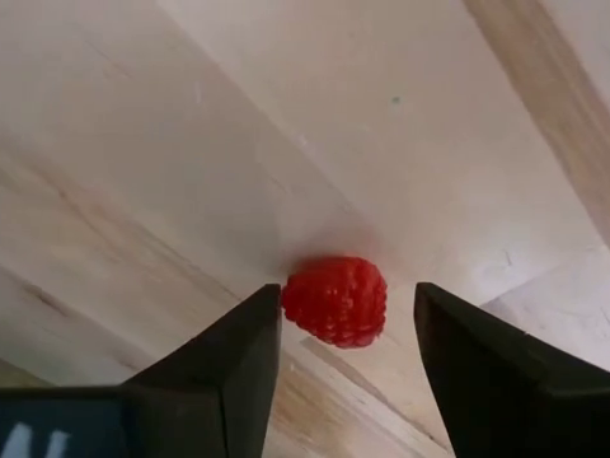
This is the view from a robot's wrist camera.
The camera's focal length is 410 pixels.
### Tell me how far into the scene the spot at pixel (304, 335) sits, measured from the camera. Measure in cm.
13.2 centimeters

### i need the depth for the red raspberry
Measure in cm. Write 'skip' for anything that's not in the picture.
10.6 centimeters

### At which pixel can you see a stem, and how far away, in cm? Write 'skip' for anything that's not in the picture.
skip

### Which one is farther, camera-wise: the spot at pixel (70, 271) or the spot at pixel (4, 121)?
The spot at pixel (70, 271)

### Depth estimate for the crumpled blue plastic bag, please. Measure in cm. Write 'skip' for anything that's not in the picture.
skip

